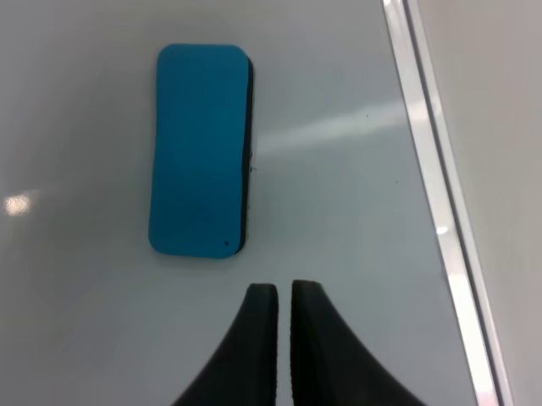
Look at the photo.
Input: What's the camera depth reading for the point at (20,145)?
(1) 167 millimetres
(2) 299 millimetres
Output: 2
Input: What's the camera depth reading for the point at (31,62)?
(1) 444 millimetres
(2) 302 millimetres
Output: 2
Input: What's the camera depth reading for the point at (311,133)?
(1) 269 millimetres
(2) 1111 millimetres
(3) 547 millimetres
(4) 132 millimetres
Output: 1
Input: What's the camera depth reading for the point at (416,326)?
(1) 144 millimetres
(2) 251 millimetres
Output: 2
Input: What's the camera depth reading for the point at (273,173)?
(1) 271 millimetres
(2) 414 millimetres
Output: 1
